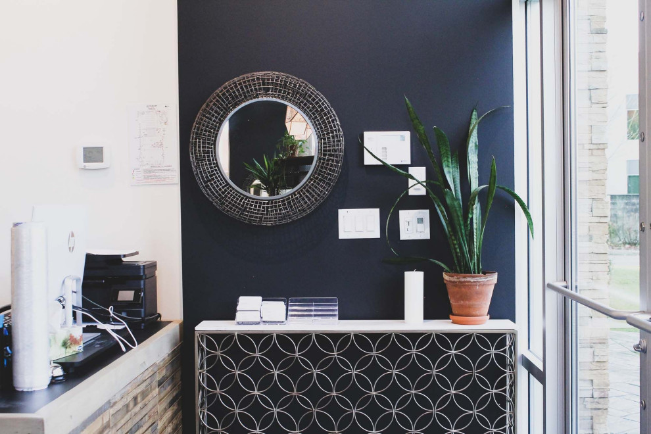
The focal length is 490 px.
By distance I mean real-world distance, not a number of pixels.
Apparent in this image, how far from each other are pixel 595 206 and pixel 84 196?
2.24 metres

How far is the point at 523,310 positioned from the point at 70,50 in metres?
2.55

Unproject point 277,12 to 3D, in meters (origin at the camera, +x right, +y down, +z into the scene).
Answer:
(-0.23, -0.98, 2.34)

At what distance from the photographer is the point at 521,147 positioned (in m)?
2.36

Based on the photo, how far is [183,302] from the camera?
93.3 inches

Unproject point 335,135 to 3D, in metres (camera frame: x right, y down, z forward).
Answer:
(0.05, -0.39, 2.30)

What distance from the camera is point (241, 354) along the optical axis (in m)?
2.31

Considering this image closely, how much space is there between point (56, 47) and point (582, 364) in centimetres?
273

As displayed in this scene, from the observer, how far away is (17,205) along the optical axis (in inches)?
94.5

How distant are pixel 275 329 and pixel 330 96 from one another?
1.12 metres

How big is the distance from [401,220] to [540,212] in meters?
0.63

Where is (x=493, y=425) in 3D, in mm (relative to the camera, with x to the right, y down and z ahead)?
(772, 957, 2236)

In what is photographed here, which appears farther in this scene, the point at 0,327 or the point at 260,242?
the point at 260,242

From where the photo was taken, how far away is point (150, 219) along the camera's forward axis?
2.39 m

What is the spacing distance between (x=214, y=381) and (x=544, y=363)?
140 cm

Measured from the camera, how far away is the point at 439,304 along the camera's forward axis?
2.34 metres

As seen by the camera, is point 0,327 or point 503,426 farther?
point 503,426

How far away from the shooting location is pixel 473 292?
7.01 ft

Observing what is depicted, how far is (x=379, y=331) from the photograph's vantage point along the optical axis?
212 cm

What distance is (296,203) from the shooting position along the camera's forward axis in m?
2.30

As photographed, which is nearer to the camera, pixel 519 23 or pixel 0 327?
pixel 0 327
